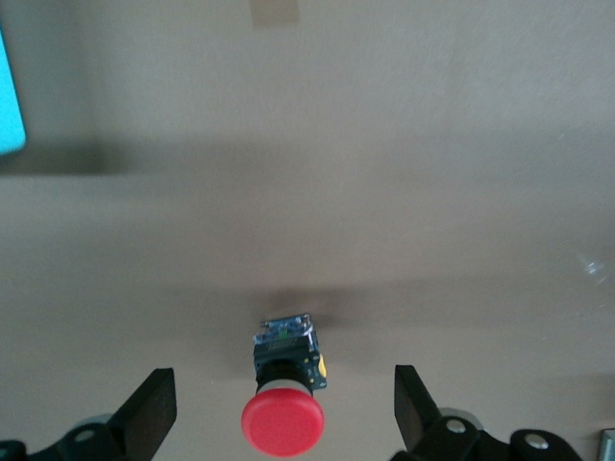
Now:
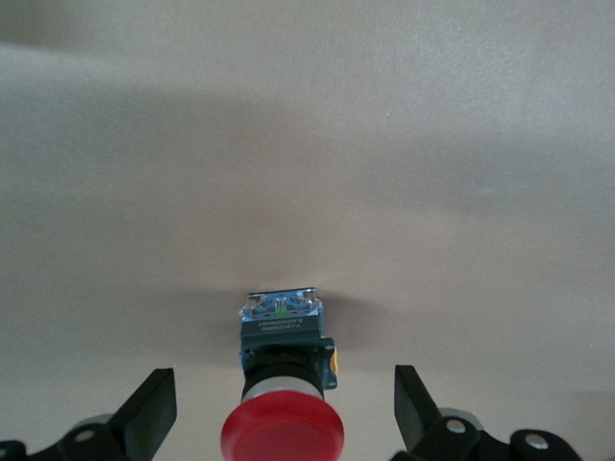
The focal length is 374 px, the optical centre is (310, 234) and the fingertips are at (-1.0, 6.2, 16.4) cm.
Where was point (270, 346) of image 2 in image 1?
[273, 360]
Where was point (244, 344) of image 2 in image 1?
[256, 360]
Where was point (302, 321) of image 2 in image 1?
[296, 340]
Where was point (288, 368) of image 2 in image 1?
[284, 373]
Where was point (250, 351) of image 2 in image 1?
[260, 365]
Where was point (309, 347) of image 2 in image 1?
[302, 358]
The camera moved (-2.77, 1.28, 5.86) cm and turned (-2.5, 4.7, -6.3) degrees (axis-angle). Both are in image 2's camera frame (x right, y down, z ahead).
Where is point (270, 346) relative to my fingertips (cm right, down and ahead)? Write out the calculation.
In image 1: (273, 360)
Lens distortion: small
Without the rotation = (273, 360) rotated by (2.5, -4.7, 6.3) degrees = (230, 337)
Parallax in x = 230 − 270 = -40 px
Pixels from centre = 230 − 310 = -80 px
Depth = (focal length × move right − pixels from centre × move ahead) ÷ parallax = (374 × (-2.77) − (-80) × 5.86) ÷ (-40) = (-1035.98 − (-468.8)) ÷ (-40) = -567.18 ÷ (-40) = 14.2 cm
Right of the camera = (x − centre x) × depth ÷ focal length = (270 − 310) × 14.2 ÷ 374 = -1.5 cm
Down from the camera = (y − centre y) × depth ÷ focal length = (346 − 234) × 14.2 ÷ 374 = 4.3 cm
Offset = (right, down, depth) − fingertips = (-1.5, 4.3, 14.2) − (-1.0, 6.2, 16.4) = (-0.5, -1.9, -2.2) cm
Would closing now pinch that exact spot? no
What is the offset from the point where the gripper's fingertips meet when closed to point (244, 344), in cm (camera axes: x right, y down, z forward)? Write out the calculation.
In image 1: (256, 360)
Lens distortion: small
Without the rotation = (256, 360) rotated by (2.5, -4.7, 6.3) degrees = (212, 336)
Parallax in x = 212 − 244 = -32 px
Pixels from centre = 212 − 310 = -98 px
Depth = (focal length × move right − pixels from centre × move ahead) ÷ parallax = (374 × (-2.77) − (-98) × 5.86) ÷ (-32) = (-1035.98 − (-574.28)) ÷ (-32) = -461.7 ÷ (-32) = 14.4 cm
Right of the camera = (x − centre x) × depth ÷ focal length = (244 − 310) × 14.4 ÷ 374 = -2.5 cm
Down from the camera = (y − centre y) × depth ÷ focal length = (344 − 234) × 14.4 ÷ 374 = 4.2 cm
Offset = (right, down, depth) − fingertips = (-2.5, 4.2, 14.4) − (-1.0, 6.2, 16.4) = (-1.5, -2.0, -2.0) cm
Would closing now pinch that exact spot? no
